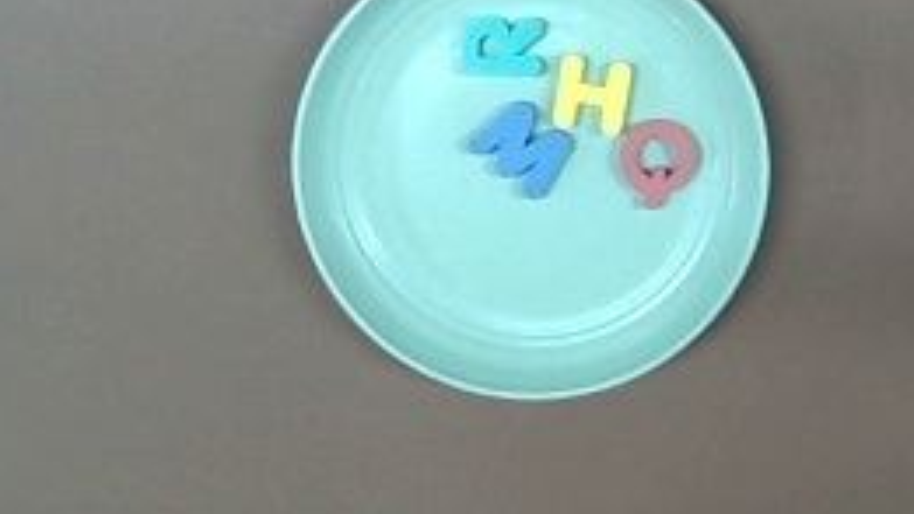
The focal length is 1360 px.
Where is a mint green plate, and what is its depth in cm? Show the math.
Position in the image: (506, 291)
Endpoints: (292, 166), (768, 166)
Apparent size = 768 - 292 = 476 px
True size ~ 20.0 cm
Depth = focal length * true size / apparent size = 1360 * 20.0 / 476 = 57.1 cm
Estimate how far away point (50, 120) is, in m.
0.587
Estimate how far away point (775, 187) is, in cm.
59.7
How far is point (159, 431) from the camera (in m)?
0.613
